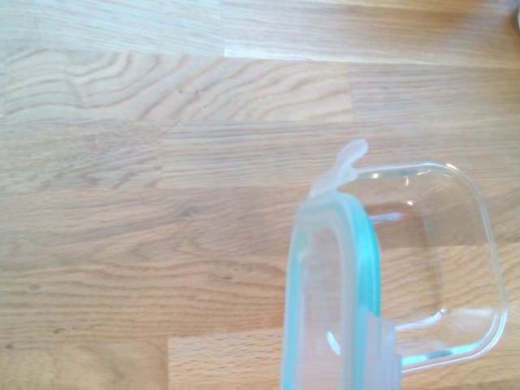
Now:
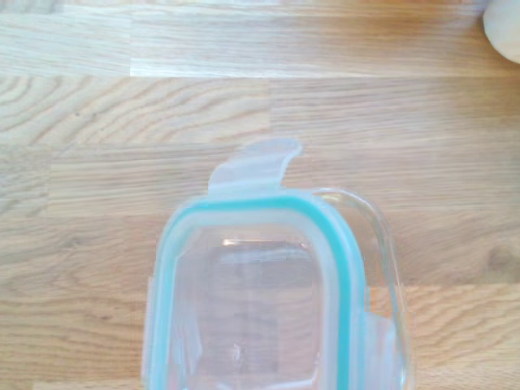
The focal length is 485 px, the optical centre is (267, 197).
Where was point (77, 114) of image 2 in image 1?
[180, 91]
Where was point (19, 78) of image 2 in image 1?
[118, 53]
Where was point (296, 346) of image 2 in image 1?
[390, 298]
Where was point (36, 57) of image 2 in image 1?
[135, 33]
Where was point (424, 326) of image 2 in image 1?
[487, 278]
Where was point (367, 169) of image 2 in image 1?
[435, 146]
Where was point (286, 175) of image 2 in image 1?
[369, 150]
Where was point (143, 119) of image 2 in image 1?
[241, 97]
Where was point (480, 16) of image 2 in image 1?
[514, 15]
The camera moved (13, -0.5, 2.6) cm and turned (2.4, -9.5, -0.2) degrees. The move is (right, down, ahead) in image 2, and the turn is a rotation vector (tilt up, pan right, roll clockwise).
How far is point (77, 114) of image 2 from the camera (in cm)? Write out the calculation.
Same point in image 1: (180, 91)
Lens distortion: small
With the camera's turn undone = (180, 91) rotated by (-2.4, 9.5, 0.2) degrees = (262, 113)
Shift in x = 262 - 77 = 185 px
Pixels from centre = 262 - 267 = -5 px
Depth = (focal length * move right - pixels from centre * move ahead) / shift = (485 * 13 - (-5) * 2.6) / 185 = (6305 - (-13)) / 185 = 6318 / 185 = 34.2 cm
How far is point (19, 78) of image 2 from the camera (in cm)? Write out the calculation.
Same point in image 1: (118, 53)
Lens distortion: small
With the camera's turn undone = (118, 53) rotated by (-2.4, 9.5, 0.2) degrees = (204, 79)
Shift in x = 204 - 19 = 185 px
Pixels from centre = 204 - 267 = -63 px
Depth = (focal length * move right - pixels from centre * move ahead) / shift = (485 * 13 - (-63) * 2.6) / 185 = (6305 - (-163.8)) / 185 = 6468.8 / 185 = 35.0 cm
